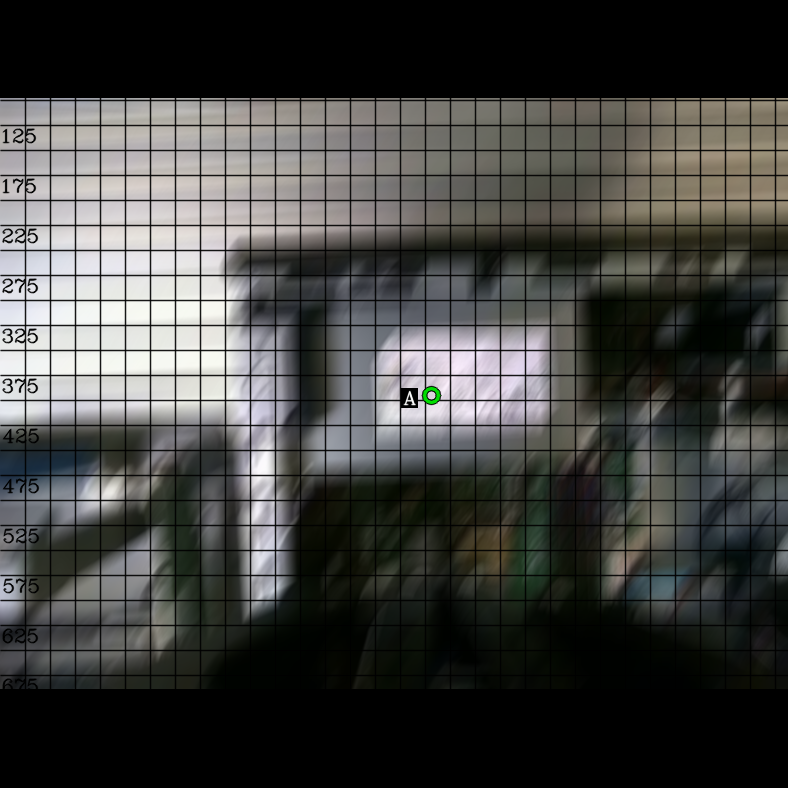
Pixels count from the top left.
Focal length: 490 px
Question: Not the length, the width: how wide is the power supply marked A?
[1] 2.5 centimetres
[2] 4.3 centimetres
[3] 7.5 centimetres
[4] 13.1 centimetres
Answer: 3

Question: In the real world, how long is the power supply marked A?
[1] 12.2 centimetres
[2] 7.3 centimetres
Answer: 1

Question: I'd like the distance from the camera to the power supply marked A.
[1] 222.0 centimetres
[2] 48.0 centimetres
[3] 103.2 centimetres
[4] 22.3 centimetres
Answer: 4

